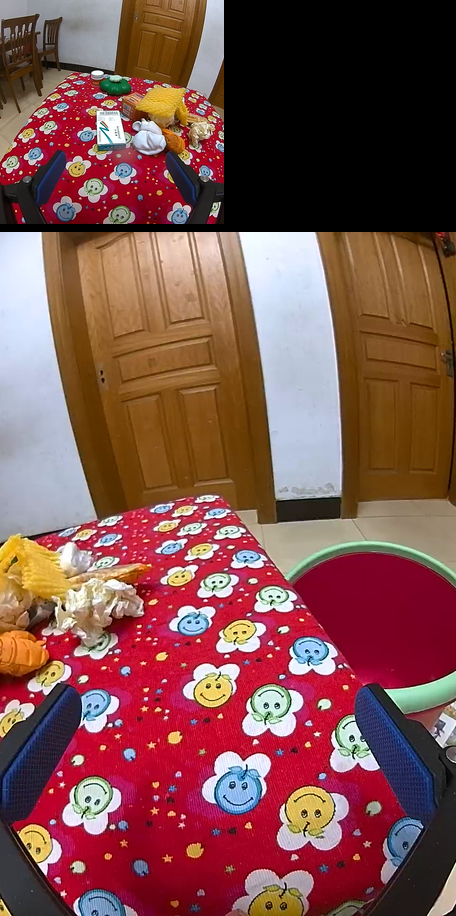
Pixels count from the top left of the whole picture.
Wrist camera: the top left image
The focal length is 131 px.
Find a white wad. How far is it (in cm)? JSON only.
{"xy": [147, 137], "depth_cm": 21.2}
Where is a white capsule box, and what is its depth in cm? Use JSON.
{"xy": [110, 129], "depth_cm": 23.5}
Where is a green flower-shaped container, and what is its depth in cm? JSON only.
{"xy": [116, 85], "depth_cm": 37.5}
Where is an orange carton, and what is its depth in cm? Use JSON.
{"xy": [131, 104], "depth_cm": 27.2}
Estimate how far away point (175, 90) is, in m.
0.239
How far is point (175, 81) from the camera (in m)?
1.658
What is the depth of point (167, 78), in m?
1.679
